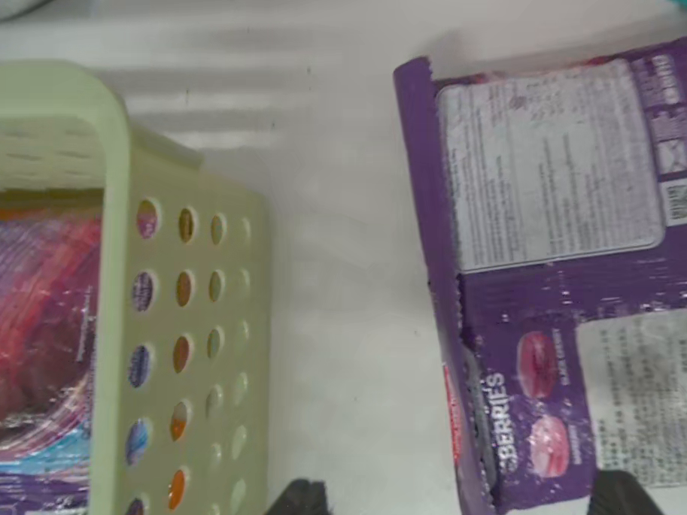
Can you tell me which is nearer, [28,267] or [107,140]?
[107,140]

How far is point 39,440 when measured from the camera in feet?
0.527

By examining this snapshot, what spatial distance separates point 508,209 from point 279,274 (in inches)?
3.33

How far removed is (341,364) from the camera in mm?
183

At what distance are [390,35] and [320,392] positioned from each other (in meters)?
0.123

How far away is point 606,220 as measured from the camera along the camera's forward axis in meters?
0.146

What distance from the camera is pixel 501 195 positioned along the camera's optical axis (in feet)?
0.510

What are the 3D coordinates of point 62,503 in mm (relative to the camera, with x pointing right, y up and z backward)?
(-75, -62, -160)

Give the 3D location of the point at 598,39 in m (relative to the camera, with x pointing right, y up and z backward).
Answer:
(0.092, 0.073, -0.163)

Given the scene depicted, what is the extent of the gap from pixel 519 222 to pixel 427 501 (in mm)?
93

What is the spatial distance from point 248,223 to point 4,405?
0.263 feet

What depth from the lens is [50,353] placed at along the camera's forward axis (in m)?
0.162

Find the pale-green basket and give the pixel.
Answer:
[107, 171]

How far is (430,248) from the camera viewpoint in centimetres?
16.2

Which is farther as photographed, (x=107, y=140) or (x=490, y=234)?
(x=490, y=234)

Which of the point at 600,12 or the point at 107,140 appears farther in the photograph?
the point at 600,12

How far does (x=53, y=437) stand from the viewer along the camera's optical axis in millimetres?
160

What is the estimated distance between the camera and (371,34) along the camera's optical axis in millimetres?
183
